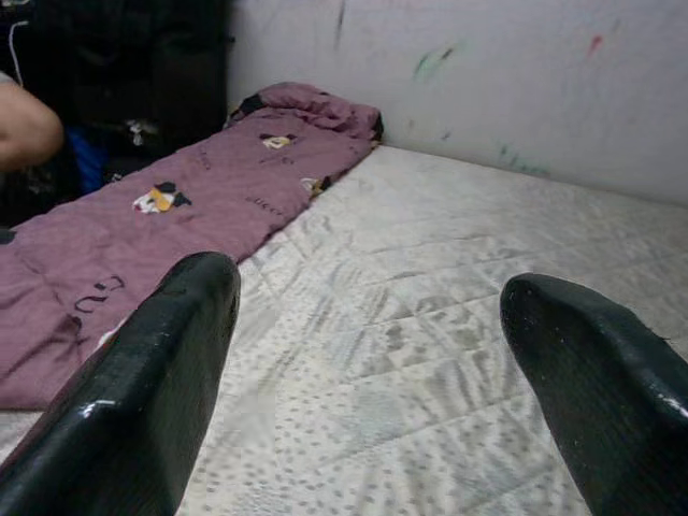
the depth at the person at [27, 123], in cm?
In camera coordinates, the person at [27, 123] has a depth of 103.4 cm.

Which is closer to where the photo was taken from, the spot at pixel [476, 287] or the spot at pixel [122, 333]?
Of the two, the spot at pixel [476, 287] and the spot at pixel [122, 333], the one nearest the camera is the spot at pixel [122, 333].

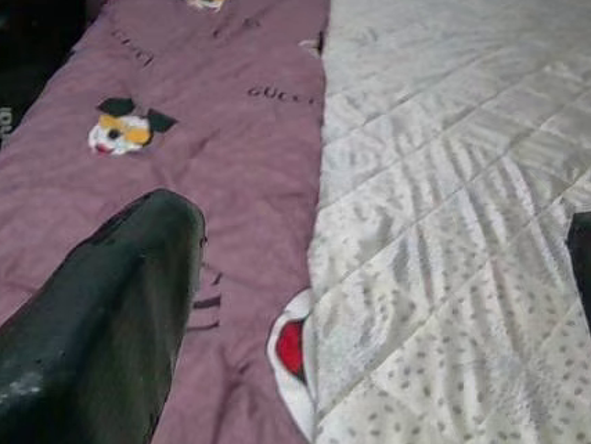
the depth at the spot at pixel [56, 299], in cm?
In camera coordinates, the spot at pixel [56, 299] has a depth of 6.7 cm.

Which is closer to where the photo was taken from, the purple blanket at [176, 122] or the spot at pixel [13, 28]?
Of the two, the purple blanket at [176, 122] and the spot at pixel [13, 28], the one nearest the camera is the purple blanket at [176, 122].

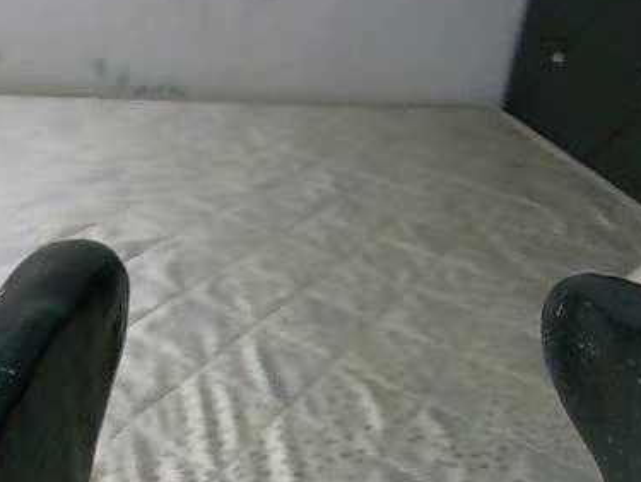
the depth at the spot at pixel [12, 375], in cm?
In camera coordinates, the spot at pixel [12, 375] has a depth of 6.7 cm.

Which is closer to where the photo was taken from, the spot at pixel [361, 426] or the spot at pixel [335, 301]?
Of the two, the spot at pixel [361, 426] and the spot at pixel [335, 301], the one nearest the camera is the spot at pixel [361, 426].

